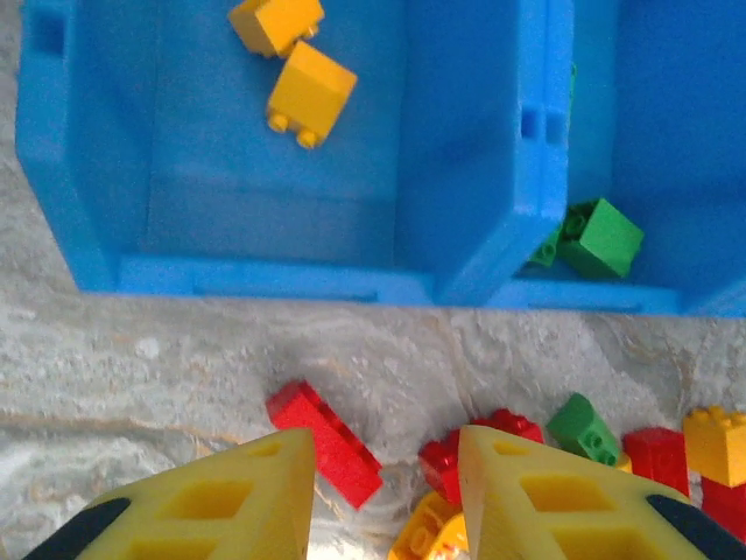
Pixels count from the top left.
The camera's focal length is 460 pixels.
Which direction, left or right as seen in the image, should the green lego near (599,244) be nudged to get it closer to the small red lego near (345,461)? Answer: Left.
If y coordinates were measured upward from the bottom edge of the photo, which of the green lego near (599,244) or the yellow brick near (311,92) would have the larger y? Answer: The yellow brick.
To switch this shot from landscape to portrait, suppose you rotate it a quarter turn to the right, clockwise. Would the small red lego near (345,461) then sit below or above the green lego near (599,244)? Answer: Above.
